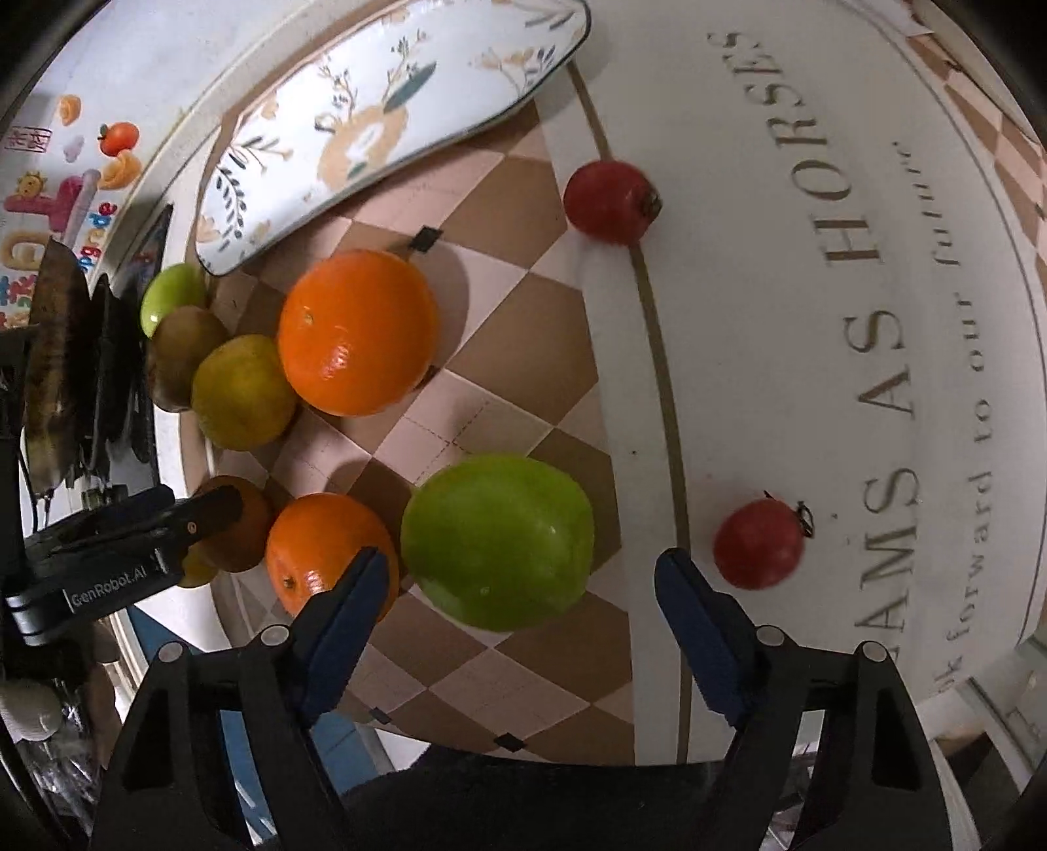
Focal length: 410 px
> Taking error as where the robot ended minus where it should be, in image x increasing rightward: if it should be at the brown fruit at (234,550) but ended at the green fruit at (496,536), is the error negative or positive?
positive
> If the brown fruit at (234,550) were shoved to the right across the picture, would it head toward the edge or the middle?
the middle
